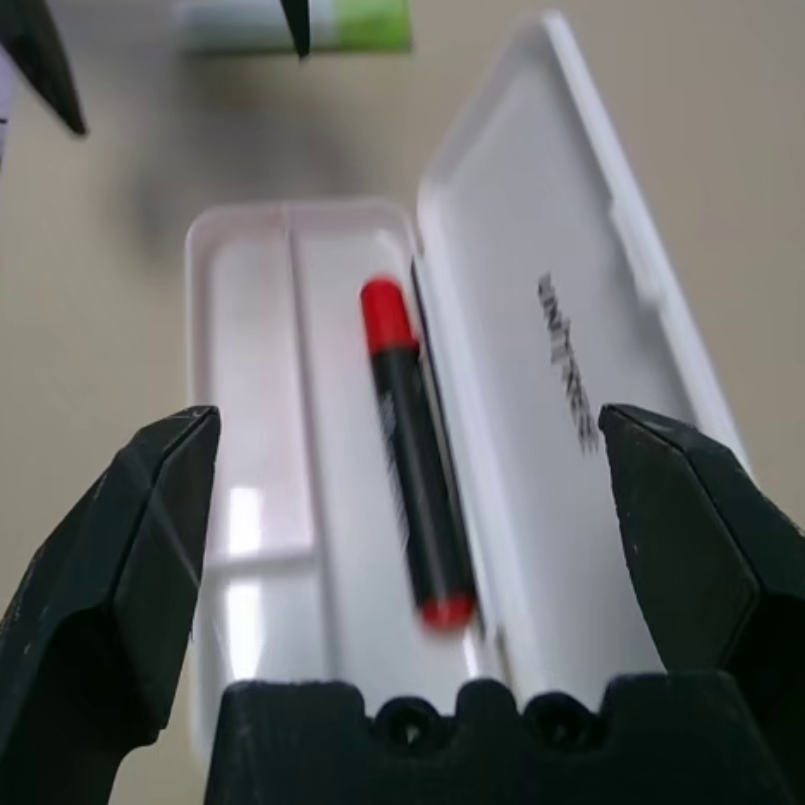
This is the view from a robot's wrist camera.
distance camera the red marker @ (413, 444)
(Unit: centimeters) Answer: Depth: 21.4cm.
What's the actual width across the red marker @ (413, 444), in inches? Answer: I'd put it at 0.6in.
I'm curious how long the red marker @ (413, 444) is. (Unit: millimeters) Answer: Roughly 121mm.
